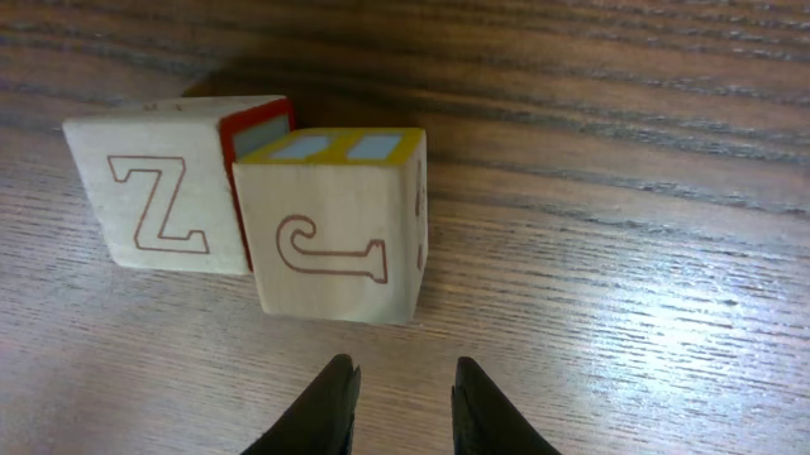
[request] In image terms, is the yellow-marked end block at (317,145) left of the end effector?
[reply] yes
[request] Work out how the tool tip must move in its own frame to touch the tan cube at (333,183). No need to be exact.
[reply] left by 1 cm; up by 5 cm; back by 1 cm
